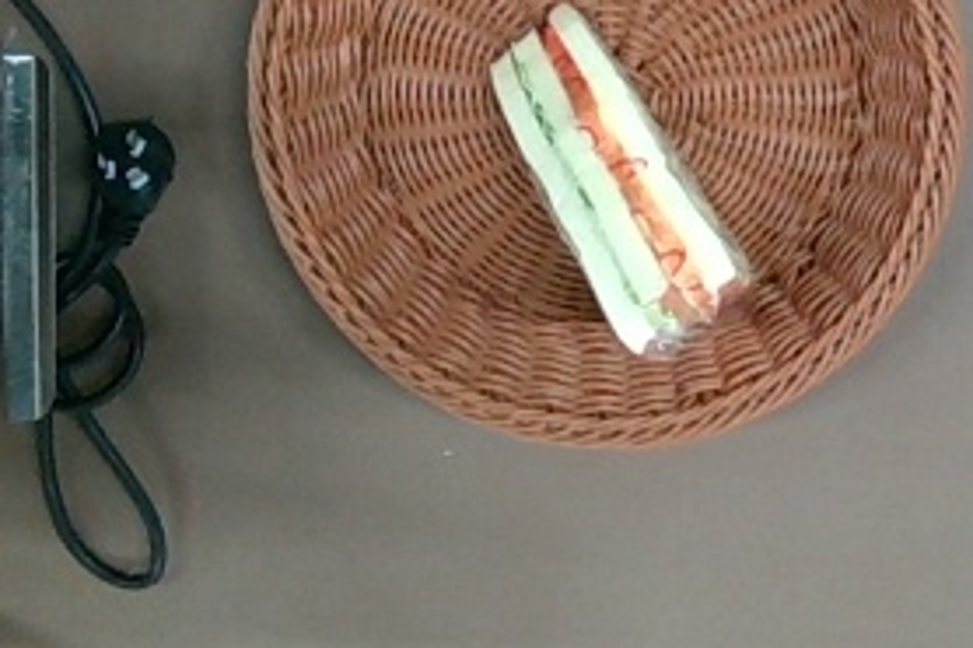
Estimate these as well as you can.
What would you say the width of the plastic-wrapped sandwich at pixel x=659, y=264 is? 5.3 cm.
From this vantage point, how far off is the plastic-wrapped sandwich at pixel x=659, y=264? 50.0 cm.
